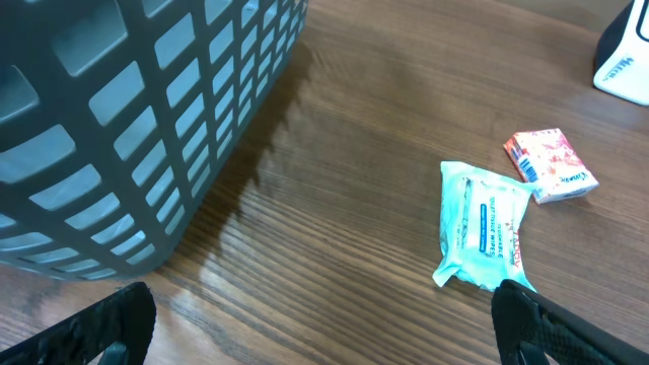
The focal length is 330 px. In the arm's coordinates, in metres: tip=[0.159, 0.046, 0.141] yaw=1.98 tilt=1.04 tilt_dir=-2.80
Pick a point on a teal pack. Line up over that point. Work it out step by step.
Teal pack: at (485, 198)
Spot straight below the gripper: (295, 355)
Gap right in the image ~ 0.152 m
Gap up in the image ~ 0.119 m
Image right, in the arm's axes = (cos(yaw), sin(yaw)) = (cos(1.98), sin(1.98)) = (-0.398, 0.917)
Image up, in the arm's axes = (-sin(yaw), cos(yaw)) = (-0.917, -0.398)
Move = gap right * image right + gap up * image up = 0.152 * (-0.398, 0.917) + 0.119 * (-0.917, -0.398) = (-0.170, 0.092) m
Goal = tip + move = (0.159, 0.046) + (-0.170, 0.092) = (-0.011, 0.138) m
Distance to move = sqrt((-0.170)**2 + 0.092**2) = 0.193 m
Already lined up (within 0.02 m)? 0.193 >= 0.02, so no
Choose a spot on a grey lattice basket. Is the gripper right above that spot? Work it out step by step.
Grey lattice basket: at (138, 77)
Spot straight below the gripper: (295, 355)
Gap right in the image ~ -0.073 m
Gap up in the image ~ 0.078 m
Image right, in the arm's axes = (cos(yaw), sin(yaw)) = (cos(1.98), sin(1.98)) = (-0.398, 0.917)
Image up, in the arm's axes = (-sin(yaw), cos(yaw)) = (-0.917, -0.398)
Move = gap right * image right + gap up * image up = -0.073 * (-0.398, 0.917) + 0.078 * (-0.917, -0.398) = (-0.042, -0.098) m
Goal = tip + move = (0.159, 0.046) + (-0.042, -0.098) = (0.117, -0.052) m
Distance to move = sqrt((-0.042)**2 + (-0.098)**2) = 0.107 m
Lined up (within 0.02 m)? 0.107 >= 0.02, so no
